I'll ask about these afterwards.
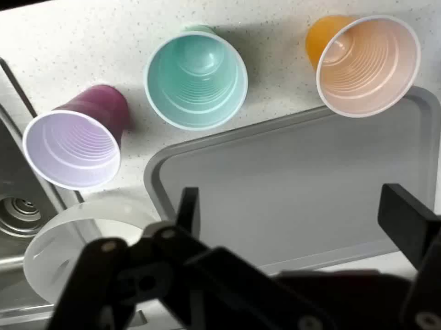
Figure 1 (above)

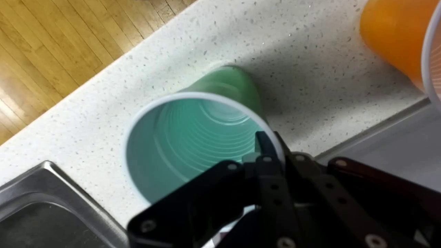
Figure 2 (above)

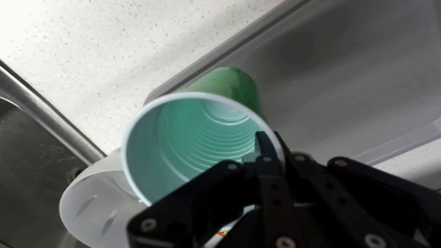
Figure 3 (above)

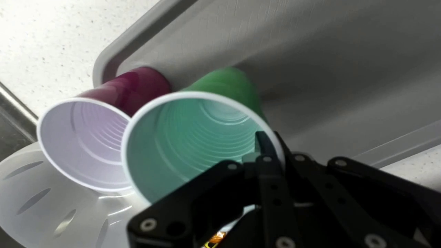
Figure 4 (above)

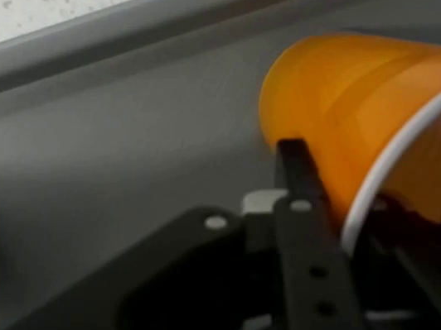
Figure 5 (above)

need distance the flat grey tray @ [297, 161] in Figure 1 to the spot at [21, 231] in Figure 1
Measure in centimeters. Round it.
61 centimeters.
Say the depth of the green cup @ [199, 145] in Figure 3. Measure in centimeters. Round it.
22 centimeters.
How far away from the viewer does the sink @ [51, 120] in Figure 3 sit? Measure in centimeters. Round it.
39 centimeters.
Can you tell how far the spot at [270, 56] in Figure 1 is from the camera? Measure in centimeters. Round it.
41 centimeters.
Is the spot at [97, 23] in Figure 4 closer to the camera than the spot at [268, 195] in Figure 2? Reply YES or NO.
NO.
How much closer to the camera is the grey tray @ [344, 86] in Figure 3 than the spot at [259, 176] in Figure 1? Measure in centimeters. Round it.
15 centimeters.
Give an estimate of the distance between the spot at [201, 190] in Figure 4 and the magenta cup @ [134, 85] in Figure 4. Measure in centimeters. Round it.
16 centimeters.
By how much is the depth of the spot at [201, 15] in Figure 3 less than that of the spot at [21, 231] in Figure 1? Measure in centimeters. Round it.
42 centimeters.
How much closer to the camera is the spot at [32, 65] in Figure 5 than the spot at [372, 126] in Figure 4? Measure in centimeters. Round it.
9 centimeters.
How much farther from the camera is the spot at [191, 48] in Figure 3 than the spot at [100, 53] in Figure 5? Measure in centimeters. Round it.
10 centimeters.
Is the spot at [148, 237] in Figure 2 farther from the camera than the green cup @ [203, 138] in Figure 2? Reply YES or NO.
NO.
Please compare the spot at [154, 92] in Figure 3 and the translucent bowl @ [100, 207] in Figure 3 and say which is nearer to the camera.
The spot at [154, 92] in Figure 3.
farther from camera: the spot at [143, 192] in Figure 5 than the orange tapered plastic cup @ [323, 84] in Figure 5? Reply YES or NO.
YES.
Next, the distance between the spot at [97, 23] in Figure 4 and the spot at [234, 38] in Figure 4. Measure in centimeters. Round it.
15 centimeters.
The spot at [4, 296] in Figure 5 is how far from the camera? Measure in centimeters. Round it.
27 centimeters.
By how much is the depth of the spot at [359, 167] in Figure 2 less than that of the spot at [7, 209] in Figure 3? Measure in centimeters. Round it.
53 centimeters.
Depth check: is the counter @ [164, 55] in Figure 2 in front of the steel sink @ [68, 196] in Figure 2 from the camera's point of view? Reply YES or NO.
YES.
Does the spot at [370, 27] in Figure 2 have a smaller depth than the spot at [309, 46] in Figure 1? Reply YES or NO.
YES.
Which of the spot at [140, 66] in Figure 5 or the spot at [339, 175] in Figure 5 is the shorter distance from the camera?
The spot at [339, 175] in Figure 5.
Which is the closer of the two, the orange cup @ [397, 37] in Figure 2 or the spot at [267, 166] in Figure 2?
The spot at [267, 166] in Figure 2.
